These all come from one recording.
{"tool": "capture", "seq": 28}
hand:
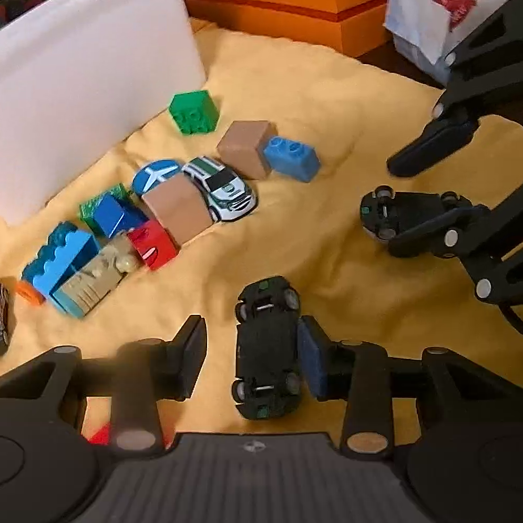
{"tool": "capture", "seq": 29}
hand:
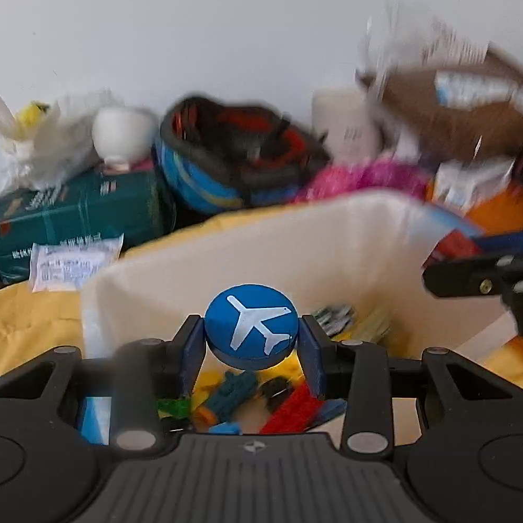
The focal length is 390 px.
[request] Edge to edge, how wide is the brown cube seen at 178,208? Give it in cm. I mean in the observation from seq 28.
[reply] 2.8
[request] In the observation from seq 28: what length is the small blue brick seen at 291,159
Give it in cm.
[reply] 3.6
